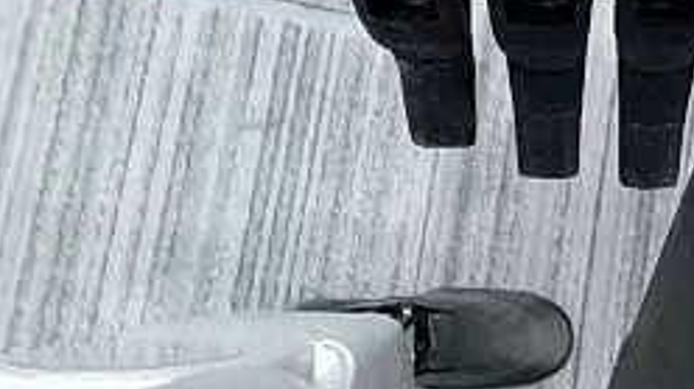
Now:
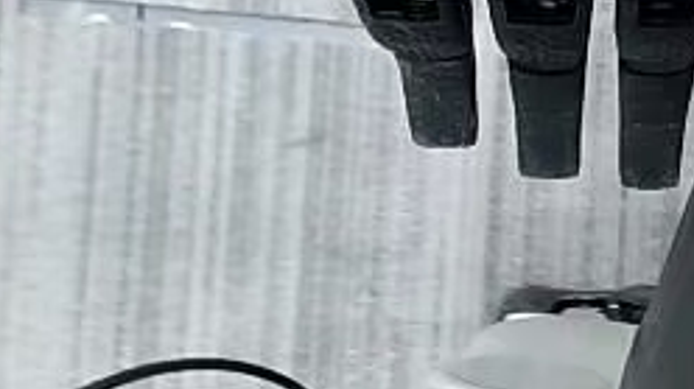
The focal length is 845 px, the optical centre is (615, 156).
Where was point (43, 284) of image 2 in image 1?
out of view
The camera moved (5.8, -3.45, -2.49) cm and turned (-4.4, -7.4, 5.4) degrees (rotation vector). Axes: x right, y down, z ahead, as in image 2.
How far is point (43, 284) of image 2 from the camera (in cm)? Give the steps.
Same point in image 1: out of view, so can't triangulate
Depth by eye ≈ 57.6 cm
